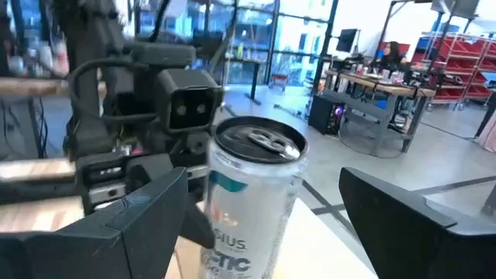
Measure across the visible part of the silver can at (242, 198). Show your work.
Real size ≈ 5.0 cm
Edges: (204, 195), (293, 203)
Size in pixels = √((293 - 204)² + (203 - 195)²) = 89 px
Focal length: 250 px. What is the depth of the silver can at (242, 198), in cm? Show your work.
Depth = focal length · real size / size in pixels = 250 · 5.0 / 89 = 14.0 cm
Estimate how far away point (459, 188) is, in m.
2.462
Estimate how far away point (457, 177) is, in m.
2.703
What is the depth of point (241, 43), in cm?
461.7
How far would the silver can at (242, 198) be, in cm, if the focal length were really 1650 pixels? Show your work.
Depth = focal length · real size / size in pixels = 1650 · 5.0 / 89 = 92.7 cm
